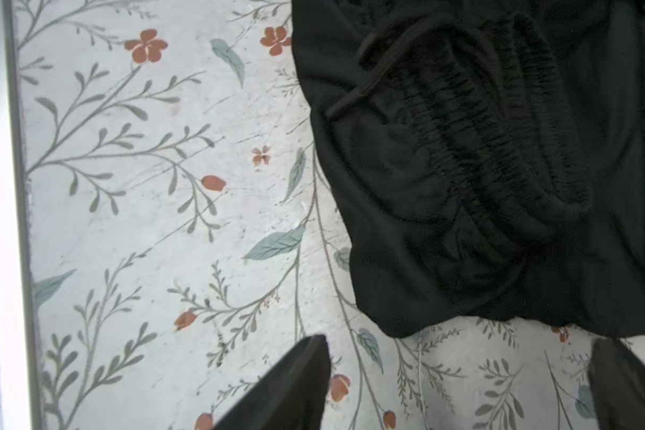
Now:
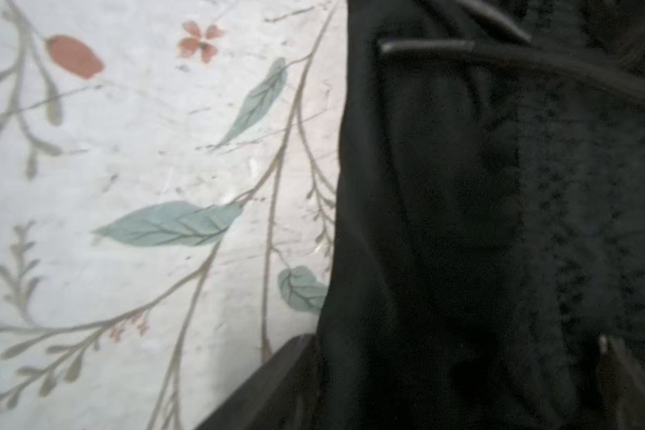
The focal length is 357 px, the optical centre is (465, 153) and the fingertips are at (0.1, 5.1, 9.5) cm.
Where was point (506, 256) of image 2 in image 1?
[433, 178]
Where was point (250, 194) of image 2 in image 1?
[306, 219]
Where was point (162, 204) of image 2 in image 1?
[268, 236]
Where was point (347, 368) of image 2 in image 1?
[370, 277]
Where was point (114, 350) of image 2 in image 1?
[268, 312]
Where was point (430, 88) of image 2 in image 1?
[357, 121]
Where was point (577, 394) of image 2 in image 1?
[505, 235]
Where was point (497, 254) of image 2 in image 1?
[427, 179]
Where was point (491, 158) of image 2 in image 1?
[398, 135]
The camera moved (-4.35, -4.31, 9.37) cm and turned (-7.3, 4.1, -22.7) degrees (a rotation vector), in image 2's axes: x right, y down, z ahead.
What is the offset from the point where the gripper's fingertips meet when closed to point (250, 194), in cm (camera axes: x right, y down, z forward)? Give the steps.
Match in image 1: (306, 219)
Lens distortion: small
With the camera's turn undone = (306, 219) rotated by (7.3, -4.1, 22.7) degrees = (271, 102)
Parallax in y = 102 − 194 = -92 px
Pixels from centre = 102 − 153 = -51 px
Depth = (focal length × move down − pixels from centre × move ahead) ÷ parallax = (357 × (-4.31) − (-51) × 9.37) ÷ (-92) = (-1538.67 − (-477.87)) ÷ (-92) = -1060.8 ÷ (-92) = 11.5 cm
Right of the camera = (x − centre x) × depth ÷ focal length = (250 − 465) × 11.5 ÷ 357 = -6.9 cm
Down from the camera = (y − centre y) × depth ÷ focal length = (194 − 153) × 11.5 ÷ 357 = 1.3 cm
Offset = (right, down, depth) − fingertips = (-6.9, 1.3, 11.5) − (0.1, 5.1, 9.5) = (-7.0, -3.8, 2.0) cm
Between the fingers? no
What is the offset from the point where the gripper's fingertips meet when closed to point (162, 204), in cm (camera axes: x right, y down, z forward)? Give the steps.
Match in image 1: (268, 236)
Lens distortion: small
With the camera's turn undone = (268, 236) rotated by (7.3, -4.1, 22.7) degrees = (227, 103)
Parallax in y = 103 − 204 = -101 px
Pixels from centre = 103 − 153 = -50 px
Depth = (focal length × move down − pixels from centre × move ahead) ÷ parallax = (357 × (-4.31) − (-50) × 9.37) ÷ (-101) = (-1538.67 − (-468.5)) ÷ (-101) = -1070.17 ÷ (-101) = 10.6 cm
Right of the camera = (x − centre x) × depth ÷ focal length = (162 − 465) × 10.6 ÷ 357 = -9.0 cm
Down from the camera = (y − centre y) × depth ÷ focal length = (204 − 153) × 10.6 ÷ 357 = 1.5 cm
Offset = (right, down, depth) − fingertips = (-9.0, 1.5, 10.6) − (0.1, 5.1, 9.5) = (-9.1, -3.6, 1.1) cm
Between the fingers? no
